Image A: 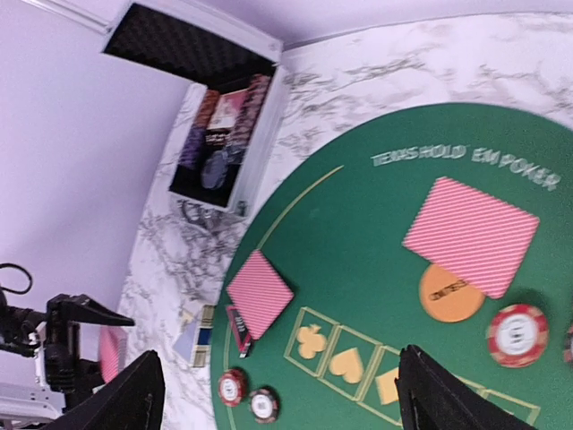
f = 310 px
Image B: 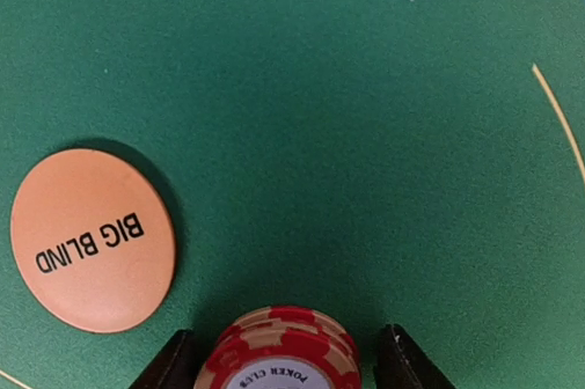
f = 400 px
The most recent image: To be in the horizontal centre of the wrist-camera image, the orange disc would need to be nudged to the right.
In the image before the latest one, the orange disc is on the right.
